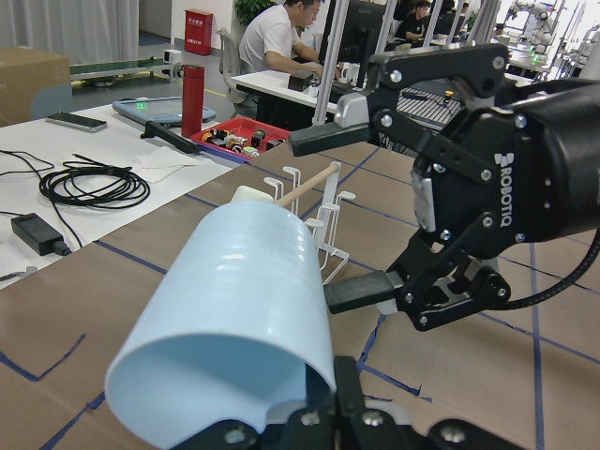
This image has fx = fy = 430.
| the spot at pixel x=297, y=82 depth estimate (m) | 2.205 |
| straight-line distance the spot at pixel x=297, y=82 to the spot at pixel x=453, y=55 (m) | 2.110 |
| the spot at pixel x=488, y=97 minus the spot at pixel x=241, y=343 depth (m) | 0.035 |
